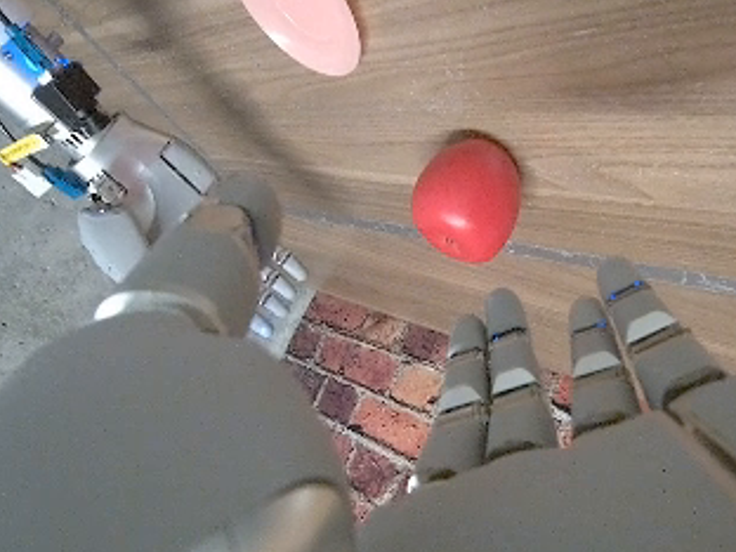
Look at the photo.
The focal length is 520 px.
From where this photo was taken, how far away is the spot at column 633, row 213? Roughly is fine.
Answer: 34 cm
From where this photo was taken, how far away is the ball at column 468, row 196? Roughly is fine.
Answer: 34 cm
From where this photo was taken, how far away is the spot at column 560, row 64? Roughly is fine.
Answer: 28 cm
